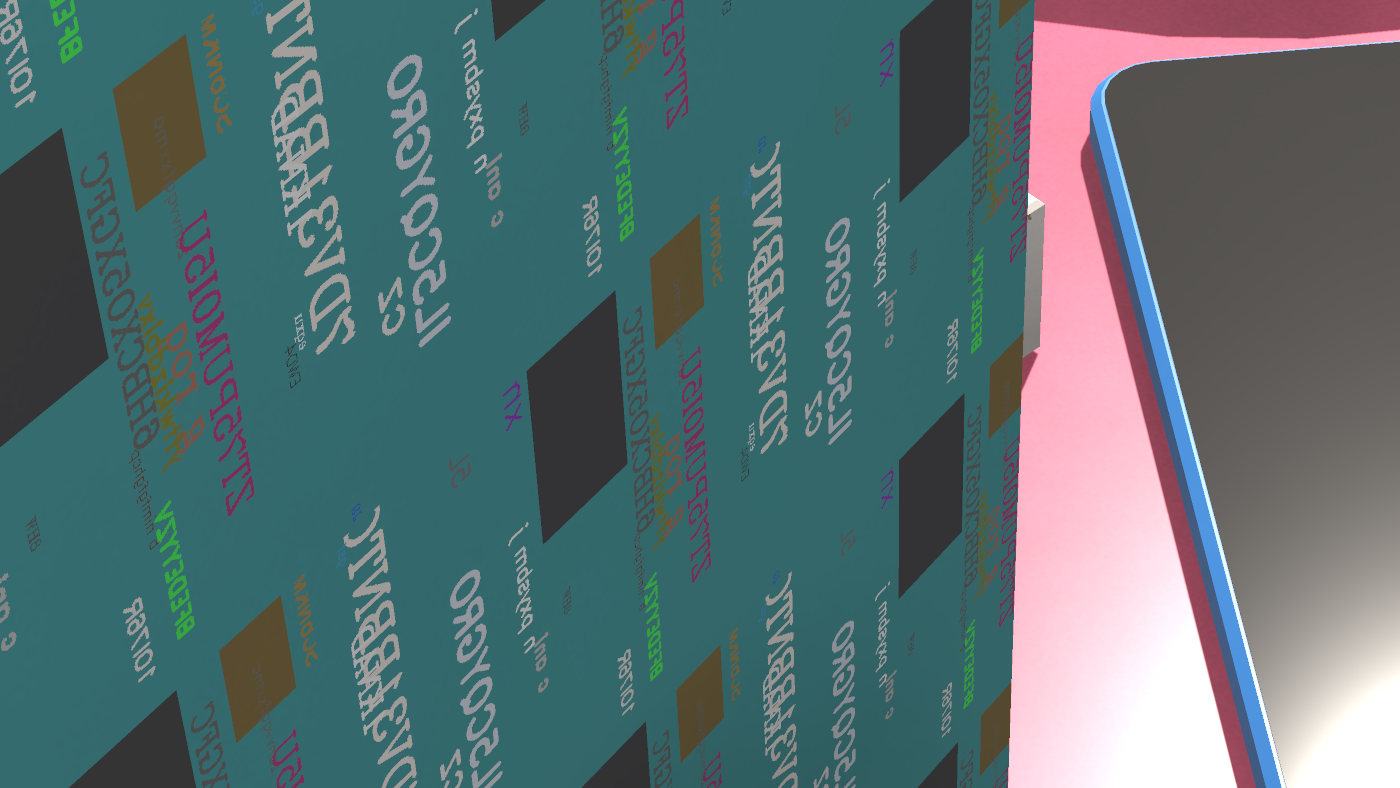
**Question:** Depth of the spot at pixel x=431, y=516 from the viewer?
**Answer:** 27.9 centimeters.

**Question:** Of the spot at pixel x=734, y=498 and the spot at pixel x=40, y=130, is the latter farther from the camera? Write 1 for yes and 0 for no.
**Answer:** 0

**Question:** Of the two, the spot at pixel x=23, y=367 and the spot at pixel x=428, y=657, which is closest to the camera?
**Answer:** The spot at pixel x=23, y=367.

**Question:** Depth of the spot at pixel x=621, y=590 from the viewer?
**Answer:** 31.1 centimeters.

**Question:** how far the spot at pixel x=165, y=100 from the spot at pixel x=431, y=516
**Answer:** 5.8 centimeters.

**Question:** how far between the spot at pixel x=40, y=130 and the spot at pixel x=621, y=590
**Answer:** 10.1 centimeters.

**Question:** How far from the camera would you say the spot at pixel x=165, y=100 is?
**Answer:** 23.1 centimeters.

